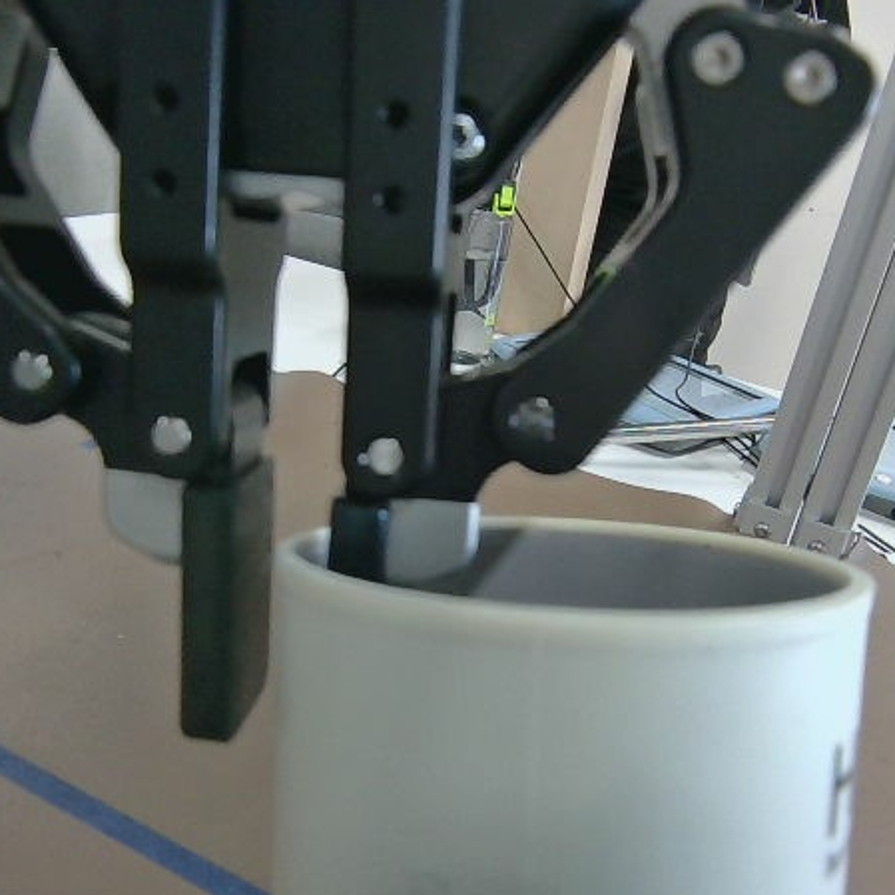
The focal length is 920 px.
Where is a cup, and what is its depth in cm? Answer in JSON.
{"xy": [575, 744], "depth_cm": 9.6}
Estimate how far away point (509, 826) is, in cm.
9.8
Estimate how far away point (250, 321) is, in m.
0.12
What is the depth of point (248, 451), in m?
0.12
